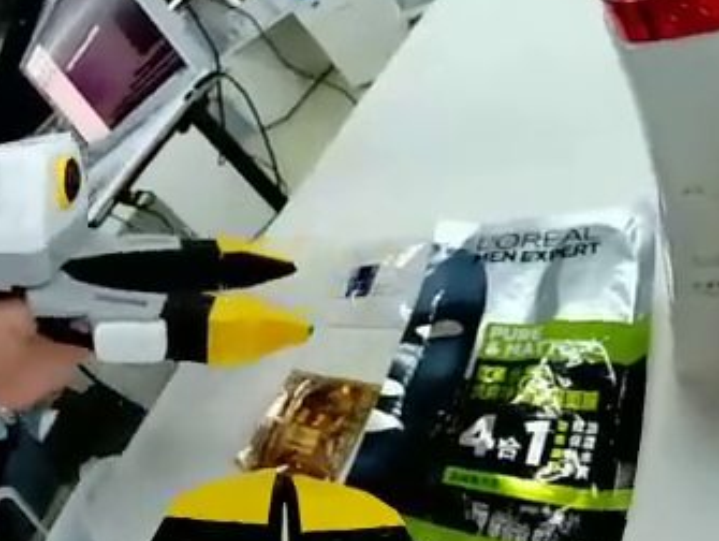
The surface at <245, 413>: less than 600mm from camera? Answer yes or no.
Yes
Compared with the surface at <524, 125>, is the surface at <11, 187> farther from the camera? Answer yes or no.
No
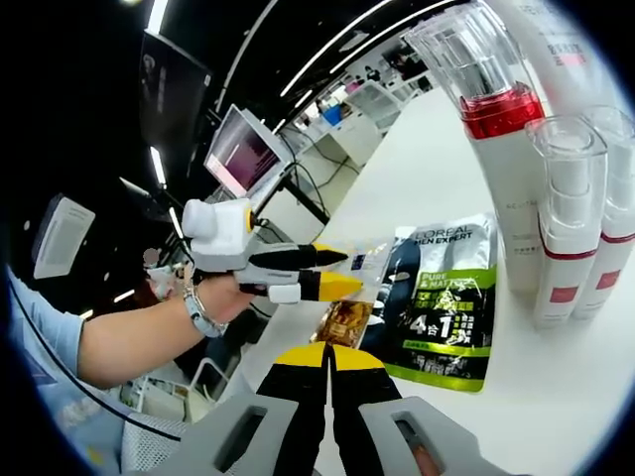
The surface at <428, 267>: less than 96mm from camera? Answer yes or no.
No
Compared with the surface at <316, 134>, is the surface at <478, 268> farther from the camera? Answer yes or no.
No
